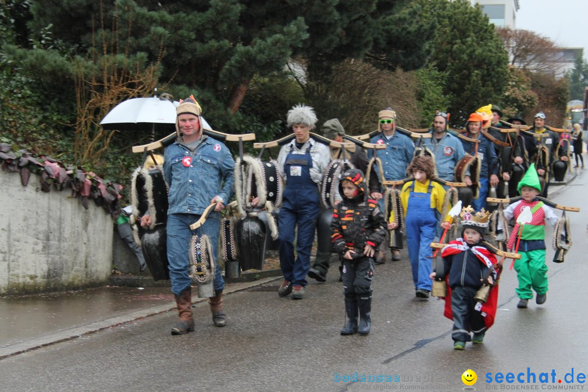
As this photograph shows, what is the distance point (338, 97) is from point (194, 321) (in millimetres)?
10734

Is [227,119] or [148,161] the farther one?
[227,119]

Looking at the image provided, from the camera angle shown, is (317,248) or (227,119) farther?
(227,119)

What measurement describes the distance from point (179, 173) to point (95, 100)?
4652 mm

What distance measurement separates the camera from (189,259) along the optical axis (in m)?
7.31

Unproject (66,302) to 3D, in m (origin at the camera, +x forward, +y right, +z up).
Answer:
(8.77, -2.55, -1.19)

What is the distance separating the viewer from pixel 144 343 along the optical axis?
7062mm

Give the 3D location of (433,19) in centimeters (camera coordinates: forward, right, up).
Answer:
(1606, 285, 361)

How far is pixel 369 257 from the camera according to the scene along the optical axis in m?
7.27

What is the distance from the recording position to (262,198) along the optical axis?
820 centimetres

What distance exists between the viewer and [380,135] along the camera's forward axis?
1123cm

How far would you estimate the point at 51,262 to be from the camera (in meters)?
9.15

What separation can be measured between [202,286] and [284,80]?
962 centimetres

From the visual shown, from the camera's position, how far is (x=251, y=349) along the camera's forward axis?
6832 mm

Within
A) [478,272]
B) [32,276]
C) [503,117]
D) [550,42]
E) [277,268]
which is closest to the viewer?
[478,272]

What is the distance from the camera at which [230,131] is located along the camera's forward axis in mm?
13875

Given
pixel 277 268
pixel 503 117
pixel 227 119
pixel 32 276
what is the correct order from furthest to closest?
pixel 503 117, pixel 227 119, pixel 277 268, pixel 32 276

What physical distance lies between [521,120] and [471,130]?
9.62ft

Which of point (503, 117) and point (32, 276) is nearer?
point (32, 276)

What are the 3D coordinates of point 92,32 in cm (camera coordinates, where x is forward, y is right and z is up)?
(1173, -301, 245)

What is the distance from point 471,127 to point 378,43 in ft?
11.3

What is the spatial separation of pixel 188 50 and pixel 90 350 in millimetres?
6386

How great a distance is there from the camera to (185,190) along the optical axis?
7.30 metres
